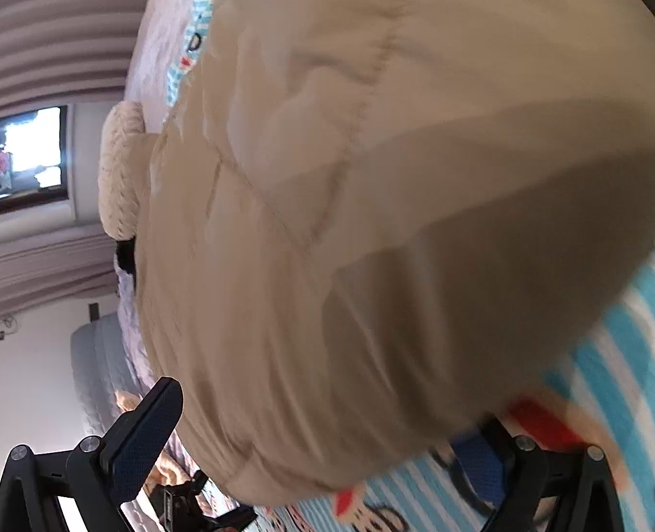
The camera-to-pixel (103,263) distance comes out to 63.7 inches.
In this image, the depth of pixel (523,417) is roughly 2.9 inches.
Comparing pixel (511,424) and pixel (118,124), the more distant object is pixel (118,124).
